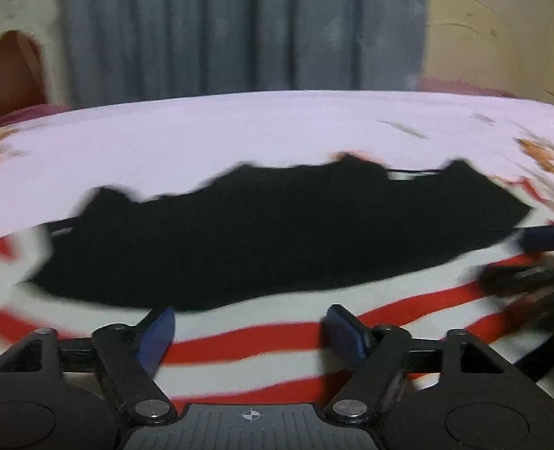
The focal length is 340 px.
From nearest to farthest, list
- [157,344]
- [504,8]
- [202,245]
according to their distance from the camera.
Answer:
[157,344] → [202,245] → [504,8]

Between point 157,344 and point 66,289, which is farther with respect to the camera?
point 66,289

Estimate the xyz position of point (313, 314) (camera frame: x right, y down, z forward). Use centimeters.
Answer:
(1.7, 4.2, 15.4)

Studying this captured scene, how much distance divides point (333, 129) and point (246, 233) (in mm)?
181

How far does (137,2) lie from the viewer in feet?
3.38

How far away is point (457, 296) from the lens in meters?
0.16

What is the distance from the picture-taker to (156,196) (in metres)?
0.22

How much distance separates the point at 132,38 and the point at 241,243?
51.60 inches

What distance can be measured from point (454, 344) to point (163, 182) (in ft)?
0.71

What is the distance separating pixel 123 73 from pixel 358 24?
3.270ft

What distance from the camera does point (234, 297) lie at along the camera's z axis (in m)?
0.16

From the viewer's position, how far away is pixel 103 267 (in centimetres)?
16.8

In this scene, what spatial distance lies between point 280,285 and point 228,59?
1.33 metres

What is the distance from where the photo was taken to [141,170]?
25.1cm

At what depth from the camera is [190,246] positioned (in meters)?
0.18

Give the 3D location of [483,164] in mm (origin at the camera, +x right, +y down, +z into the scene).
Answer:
(213, -63, 299)

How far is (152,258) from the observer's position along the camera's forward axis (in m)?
0.18

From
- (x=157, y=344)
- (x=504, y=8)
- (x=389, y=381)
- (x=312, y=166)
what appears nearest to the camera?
(x=389, y=381)

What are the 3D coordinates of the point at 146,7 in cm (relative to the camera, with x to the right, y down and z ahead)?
(-49.2, -85.4, 105.5)

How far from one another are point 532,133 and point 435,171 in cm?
30.6

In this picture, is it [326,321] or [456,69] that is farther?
[456,69]

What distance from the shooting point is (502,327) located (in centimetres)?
14.9

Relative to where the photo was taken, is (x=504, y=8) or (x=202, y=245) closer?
(x=202, y=245)
